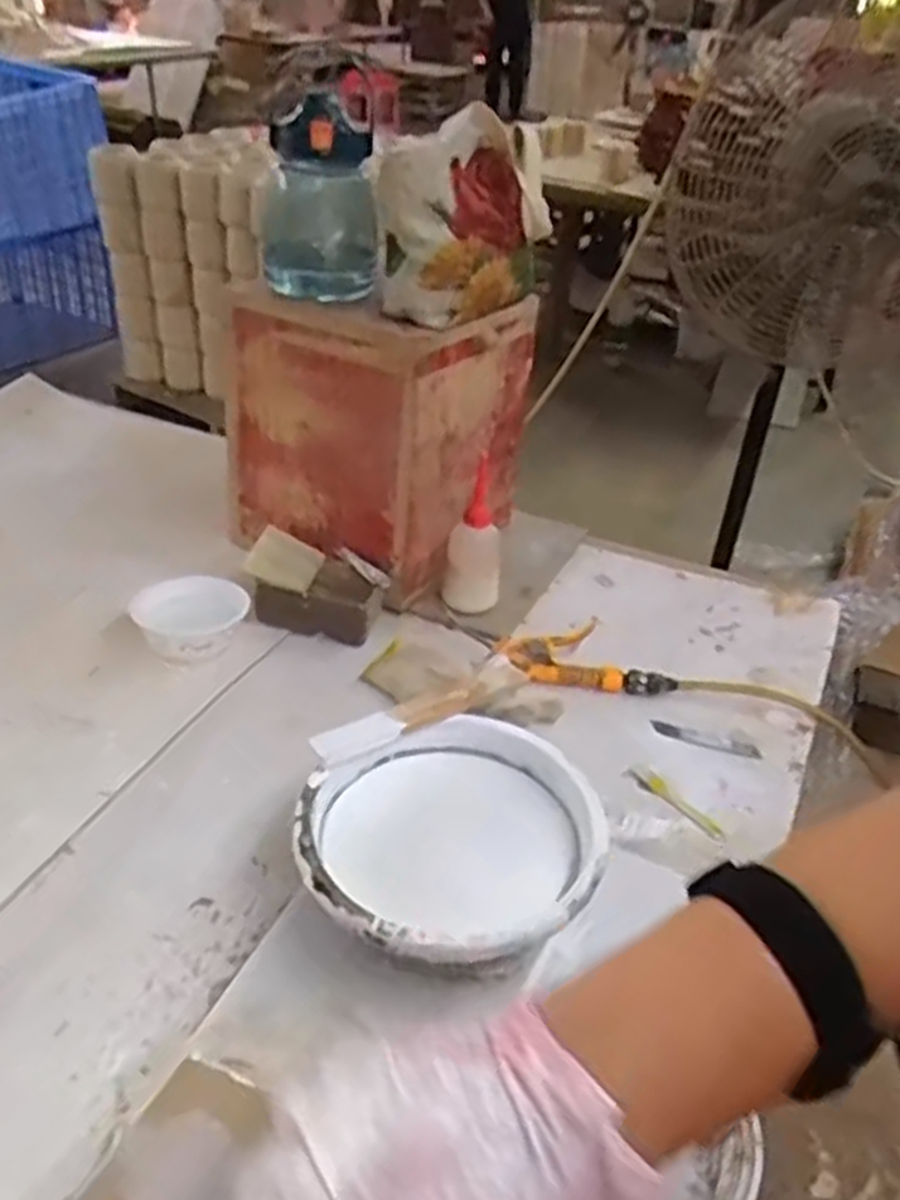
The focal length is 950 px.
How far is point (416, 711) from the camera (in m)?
0.772
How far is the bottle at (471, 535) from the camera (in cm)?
104.6
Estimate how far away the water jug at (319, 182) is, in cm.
95.6
